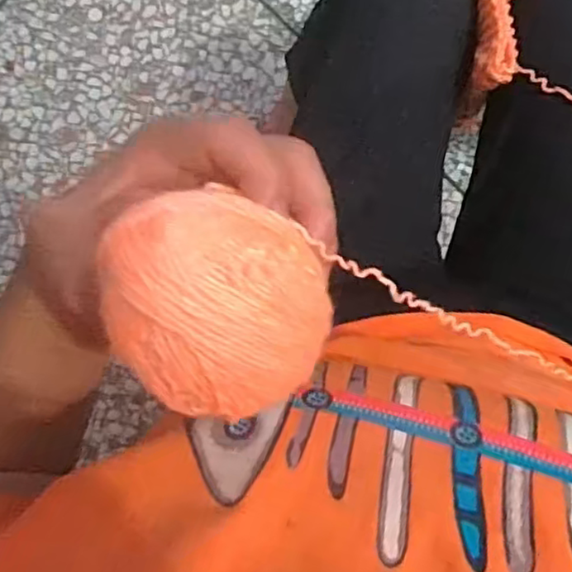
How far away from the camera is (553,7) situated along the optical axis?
1.505ft

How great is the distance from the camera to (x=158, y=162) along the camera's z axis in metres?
0.240

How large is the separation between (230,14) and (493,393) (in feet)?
2.598

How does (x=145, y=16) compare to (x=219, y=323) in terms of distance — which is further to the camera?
(x=145, y=16)

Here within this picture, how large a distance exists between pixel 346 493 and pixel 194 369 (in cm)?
10.0

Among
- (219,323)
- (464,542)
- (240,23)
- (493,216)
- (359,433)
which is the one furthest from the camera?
(240,23)

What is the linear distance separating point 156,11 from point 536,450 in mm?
880

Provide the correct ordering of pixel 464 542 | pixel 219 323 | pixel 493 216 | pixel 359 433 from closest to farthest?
pixel 219 323
pixel 464 542
pixel 359 433
pixel 493 216

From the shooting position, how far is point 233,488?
26.1cm

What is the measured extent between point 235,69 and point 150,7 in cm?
16.6

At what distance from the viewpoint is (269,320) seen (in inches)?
7.75

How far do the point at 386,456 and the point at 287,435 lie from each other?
42mm

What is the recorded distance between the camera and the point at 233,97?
3.053 feet

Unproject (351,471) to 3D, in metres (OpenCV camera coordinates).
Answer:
(0.027, 0.076, 0.269)

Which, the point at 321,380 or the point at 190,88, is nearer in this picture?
the point at 321,380

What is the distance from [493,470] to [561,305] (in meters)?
0.201

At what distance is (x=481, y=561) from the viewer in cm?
24.3

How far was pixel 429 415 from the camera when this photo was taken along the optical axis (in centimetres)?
29.2

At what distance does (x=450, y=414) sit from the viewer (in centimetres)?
29.3

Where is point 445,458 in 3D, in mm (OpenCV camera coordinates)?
(67, 72, 276)

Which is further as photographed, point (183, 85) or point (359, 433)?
point (183, 85)

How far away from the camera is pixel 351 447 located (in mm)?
278

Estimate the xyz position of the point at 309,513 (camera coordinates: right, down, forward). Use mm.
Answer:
(9, 88, 254)
